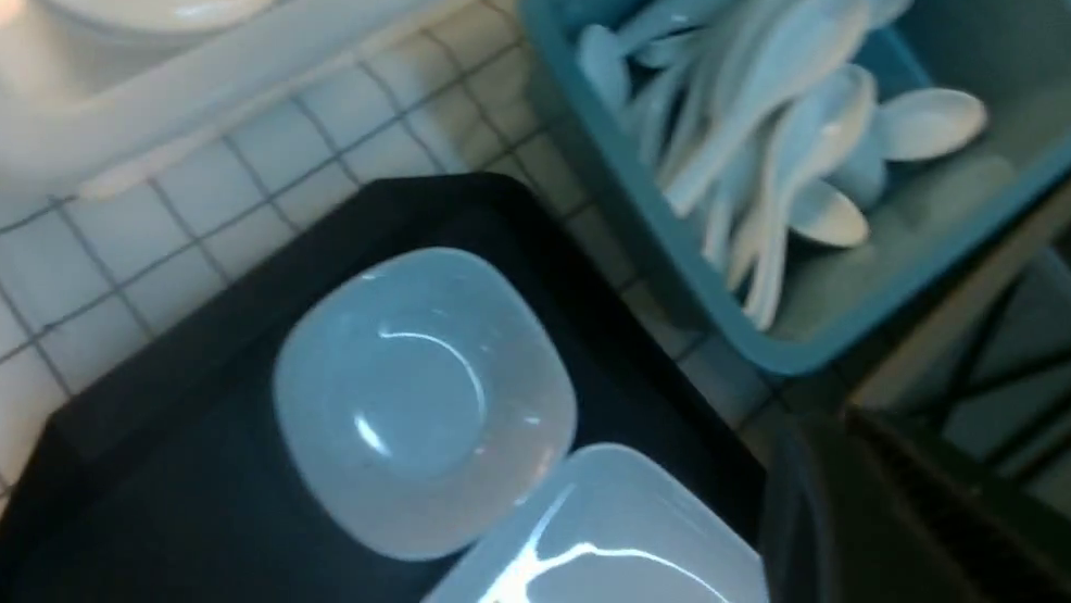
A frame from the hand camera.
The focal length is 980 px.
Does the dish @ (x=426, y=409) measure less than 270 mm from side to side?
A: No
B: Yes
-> B
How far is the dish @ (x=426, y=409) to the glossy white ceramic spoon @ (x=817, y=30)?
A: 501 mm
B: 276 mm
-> B
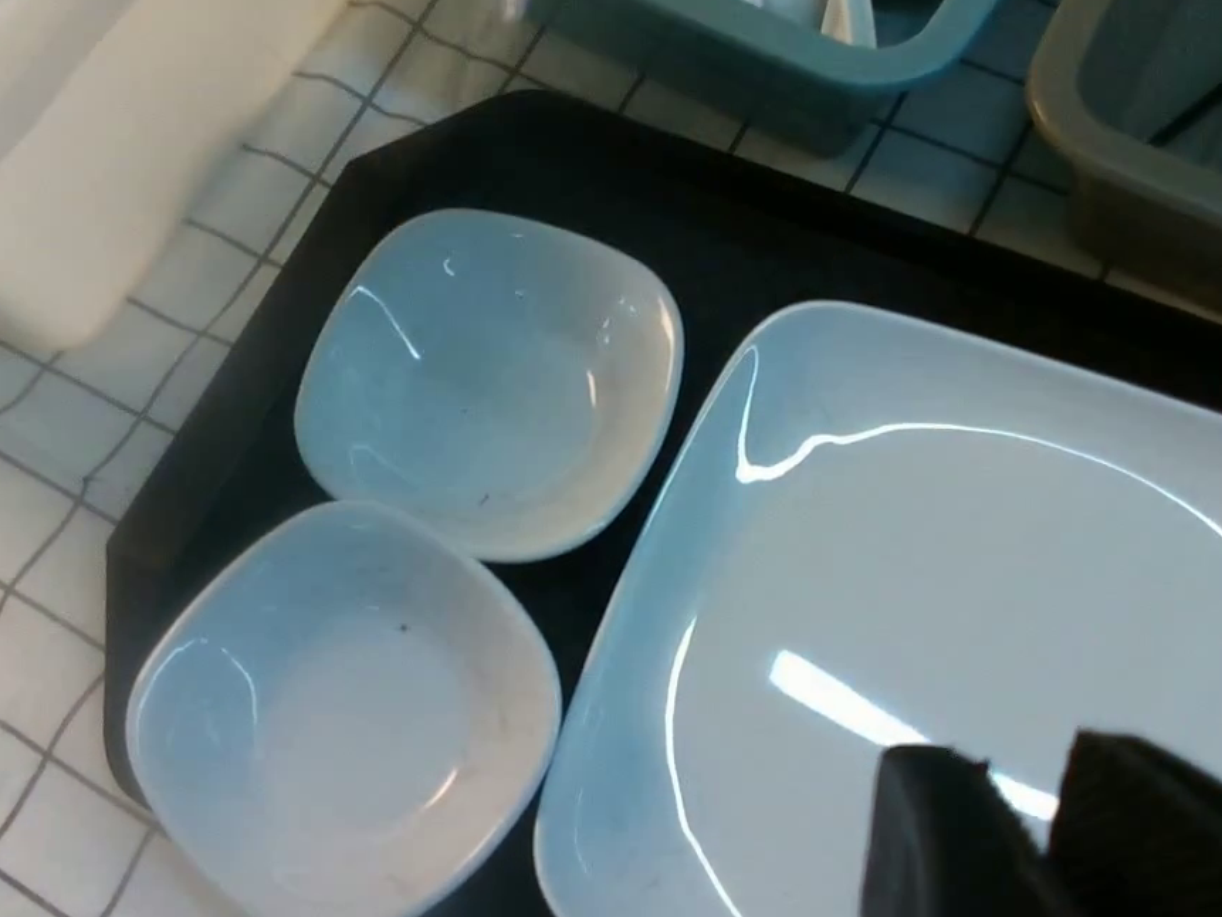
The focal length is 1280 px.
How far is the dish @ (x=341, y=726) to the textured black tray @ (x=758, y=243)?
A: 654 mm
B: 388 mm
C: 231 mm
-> C
